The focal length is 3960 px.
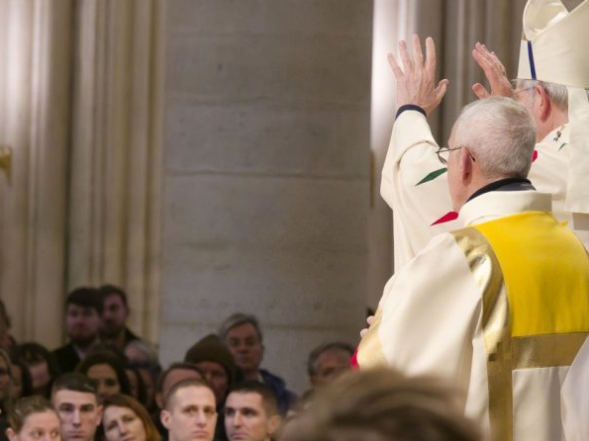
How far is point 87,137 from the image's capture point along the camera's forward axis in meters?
33.6

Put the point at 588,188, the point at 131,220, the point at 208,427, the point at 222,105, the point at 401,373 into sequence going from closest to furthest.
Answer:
the point at 401,373
the point at 588,188
the point at 208,427
the point at 222,105
the point at 131,220

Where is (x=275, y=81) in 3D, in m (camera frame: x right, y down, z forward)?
(-0.10, -0.77, 21.92)

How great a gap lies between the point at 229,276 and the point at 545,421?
12.4m

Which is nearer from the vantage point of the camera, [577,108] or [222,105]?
[577,108]

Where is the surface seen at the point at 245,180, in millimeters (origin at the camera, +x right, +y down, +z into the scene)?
(-270, -223, 22020)

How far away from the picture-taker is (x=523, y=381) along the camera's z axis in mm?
9879

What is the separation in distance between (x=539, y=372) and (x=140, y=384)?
9974 millimetres

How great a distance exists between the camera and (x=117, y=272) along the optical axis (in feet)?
108

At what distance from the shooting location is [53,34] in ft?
111

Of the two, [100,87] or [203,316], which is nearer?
[203,316]

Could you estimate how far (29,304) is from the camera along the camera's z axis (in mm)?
33021

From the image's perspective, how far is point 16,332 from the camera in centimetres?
3352

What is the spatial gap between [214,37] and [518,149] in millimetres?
12129

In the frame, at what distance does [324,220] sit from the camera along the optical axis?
22.0 metres

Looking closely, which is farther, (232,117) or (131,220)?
(131,220)

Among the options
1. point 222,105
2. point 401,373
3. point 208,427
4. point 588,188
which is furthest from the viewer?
point 222,105

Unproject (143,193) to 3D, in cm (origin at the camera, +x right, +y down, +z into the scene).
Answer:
(-130, -23, 3388)

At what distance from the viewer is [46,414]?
14795mm

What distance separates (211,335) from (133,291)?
39.3 feet

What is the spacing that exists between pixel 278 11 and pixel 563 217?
1023 cm

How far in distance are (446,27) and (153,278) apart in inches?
182

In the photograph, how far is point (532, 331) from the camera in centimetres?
987
